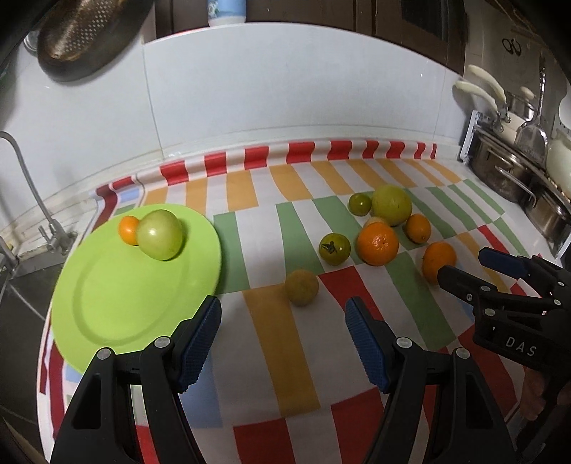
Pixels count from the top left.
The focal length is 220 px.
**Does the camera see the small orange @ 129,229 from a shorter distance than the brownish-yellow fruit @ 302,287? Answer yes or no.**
no

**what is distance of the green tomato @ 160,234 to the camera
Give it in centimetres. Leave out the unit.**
18.1

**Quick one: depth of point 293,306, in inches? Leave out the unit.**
6.9

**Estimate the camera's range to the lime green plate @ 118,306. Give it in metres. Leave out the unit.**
0.161

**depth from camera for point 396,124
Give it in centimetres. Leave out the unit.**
36.4

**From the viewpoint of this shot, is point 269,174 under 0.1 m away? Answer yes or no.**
no

